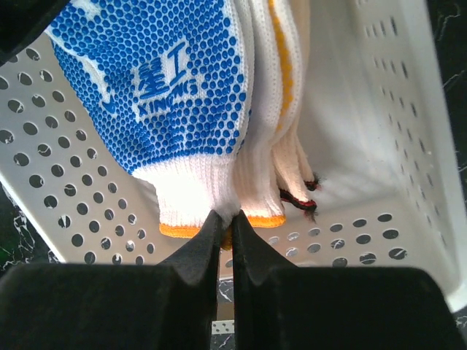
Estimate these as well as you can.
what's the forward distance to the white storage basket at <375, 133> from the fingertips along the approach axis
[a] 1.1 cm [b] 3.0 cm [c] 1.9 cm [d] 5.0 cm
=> d
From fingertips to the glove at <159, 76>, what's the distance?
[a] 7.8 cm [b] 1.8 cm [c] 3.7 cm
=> a
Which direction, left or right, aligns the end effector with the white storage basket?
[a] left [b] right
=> b
